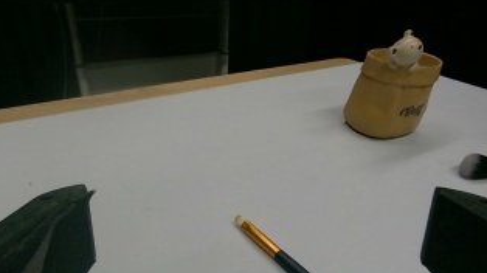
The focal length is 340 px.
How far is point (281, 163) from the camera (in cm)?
31.6
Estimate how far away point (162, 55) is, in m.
1.715
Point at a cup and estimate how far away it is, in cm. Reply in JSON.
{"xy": [391, 92], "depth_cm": 33.3}
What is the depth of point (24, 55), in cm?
145.2
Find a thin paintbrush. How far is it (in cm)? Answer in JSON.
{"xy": [262, 241], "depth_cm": 22.3}
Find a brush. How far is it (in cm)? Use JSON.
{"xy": [480, 168], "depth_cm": 29.8}
